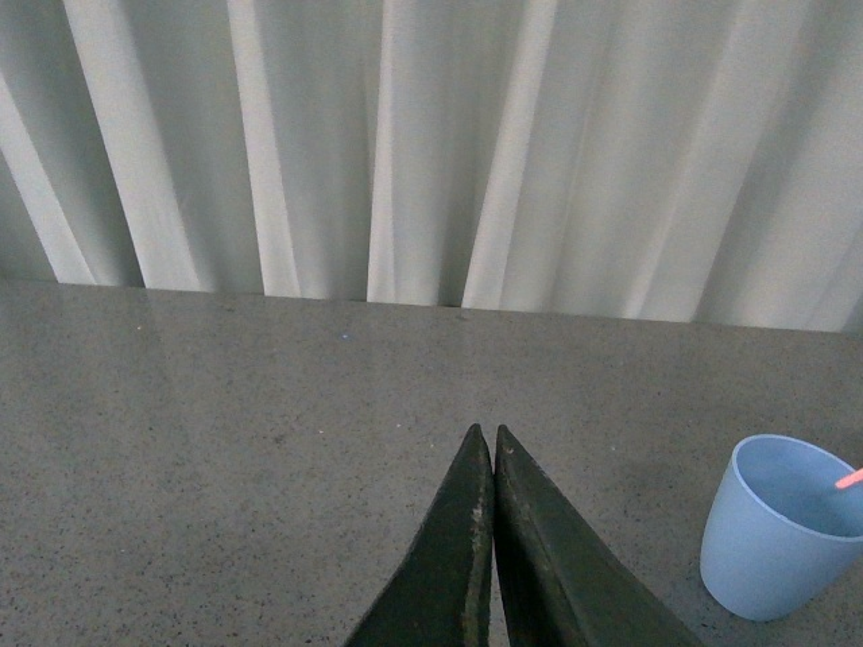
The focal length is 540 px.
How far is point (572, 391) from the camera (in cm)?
54.0
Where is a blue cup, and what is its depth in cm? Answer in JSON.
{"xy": [776, 541], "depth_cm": 29.2}
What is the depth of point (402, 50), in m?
0.497
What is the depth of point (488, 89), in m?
0.545
